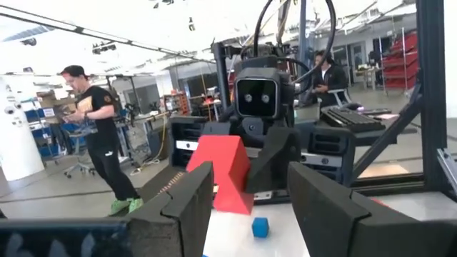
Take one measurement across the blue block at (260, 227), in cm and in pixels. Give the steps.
Physical span ~ 4.1 cm
Opposite edges: (260, 218), (260, 237)
Span in pixels = 237 - 218 = 19 px
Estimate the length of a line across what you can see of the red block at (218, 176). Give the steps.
Physical span ~ 5.5 cm
Opposite edges: (214, 135), (223, 211)
Span in pixels = sqrt((223 - 214)**2 + (211 - 135)**2) = 77 px
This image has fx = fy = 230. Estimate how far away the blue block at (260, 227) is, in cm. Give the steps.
Depth = focal length * physical span / span in pixels = 230 * 4.1 / 19 = 49.6 cm
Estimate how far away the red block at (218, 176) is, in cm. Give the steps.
Depth = focal length * physical span / span in pixels = 230 * 5.5 / 77 = 16.4 cm
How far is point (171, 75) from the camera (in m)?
5.144
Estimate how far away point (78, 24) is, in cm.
335.7
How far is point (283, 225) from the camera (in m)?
0.535
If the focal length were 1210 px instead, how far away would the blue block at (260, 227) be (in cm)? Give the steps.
Depth = focal length * physical span / span in pixels = 1210 * 4.1 / 19 = 261.1 cm
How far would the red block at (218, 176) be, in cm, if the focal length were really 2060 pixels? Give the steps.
Depth = focal length * physical span / span in pixels = 2060 * 5.5 / 77 = 147.1 cm
